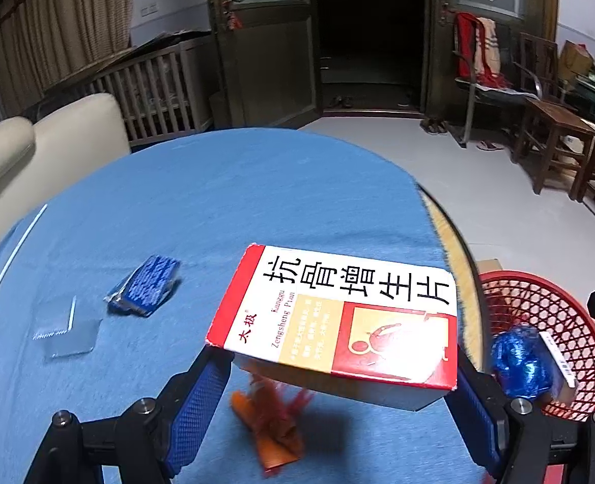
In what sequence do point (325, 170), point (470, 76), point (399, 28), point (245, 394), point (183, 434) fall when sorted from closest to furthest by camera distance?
point (183, 434) < point (245, 394) < point (325, 170) < point (470, 76) < point (399, 28)

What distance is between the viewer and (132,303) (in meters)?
0.29

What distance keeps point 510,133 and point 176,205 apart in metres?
2.63

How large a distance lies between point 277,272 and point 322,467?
0.16 metres

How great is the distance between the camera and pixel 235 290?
0.346 ft

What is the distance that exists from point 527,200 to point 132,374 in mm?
1850

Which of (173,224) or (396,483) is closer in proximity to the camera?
(396,483)

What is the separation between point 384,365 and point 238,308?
0.05 m

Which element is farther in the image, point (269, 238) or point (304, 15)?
point (304, 15)

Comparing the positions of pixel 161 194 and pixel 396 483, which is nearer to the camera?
pixel 396 483

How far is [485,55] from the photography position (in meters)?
1.71

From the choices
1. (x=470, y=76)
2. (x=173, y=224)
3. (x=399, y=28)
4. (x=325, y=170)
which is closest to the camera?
(x=173, y=224)

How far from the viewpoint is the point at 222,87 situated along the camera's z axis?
1.68 m

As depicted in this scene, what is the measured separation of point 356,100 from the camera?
2750 millimetres

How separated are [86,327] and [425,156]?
76.74 inches

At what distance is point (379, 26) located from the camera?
2.87m

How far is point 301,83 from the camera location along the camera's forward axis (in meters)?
2.15

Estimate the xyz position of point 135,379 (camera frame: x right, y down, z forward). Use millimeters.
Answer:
(-151, 121, 237)

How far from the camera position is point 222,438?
0.20 meters

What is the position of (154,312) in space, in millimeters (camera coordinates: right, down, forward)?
(-150, 70, 296)

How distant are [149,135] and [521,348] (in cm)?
241.7

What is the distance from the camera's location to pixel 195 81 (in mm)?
1826

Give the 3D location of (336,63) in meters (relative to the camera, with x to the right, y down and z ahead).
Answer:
(0.413, -2.139, 3.296)
